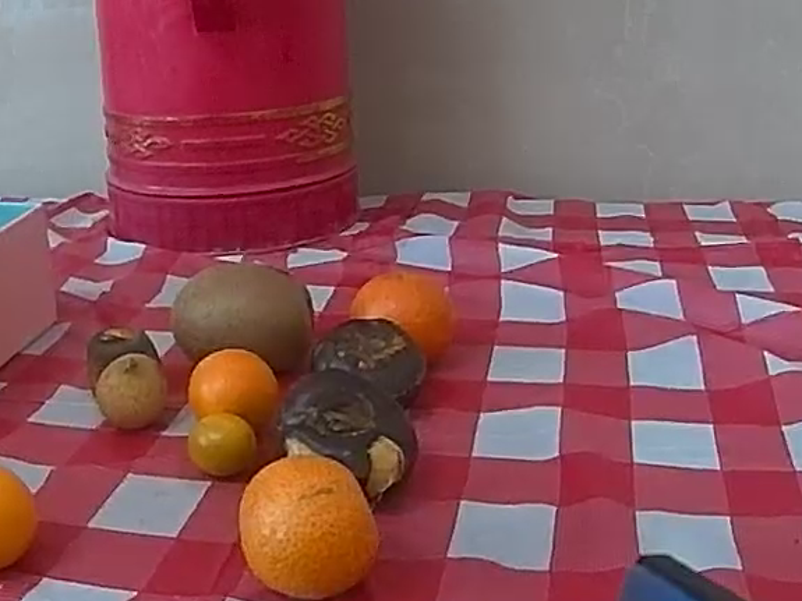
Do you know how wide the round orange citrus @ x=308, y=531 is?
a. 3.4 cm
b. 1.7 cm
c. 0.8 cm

a

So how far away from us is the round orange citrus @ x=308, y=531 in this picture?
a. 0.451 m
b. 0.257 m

b

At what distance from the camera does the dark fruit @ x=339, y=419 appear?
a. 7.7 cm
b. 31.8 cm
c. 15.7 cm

b

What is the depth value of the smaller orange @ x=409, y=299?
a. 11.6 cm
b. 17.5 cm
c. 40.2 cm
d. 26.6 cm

c

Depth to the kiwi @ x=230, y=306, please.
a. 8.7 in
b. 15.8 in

b

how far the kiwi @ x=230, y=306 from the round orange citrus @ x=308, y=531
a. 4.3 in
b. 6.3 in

b

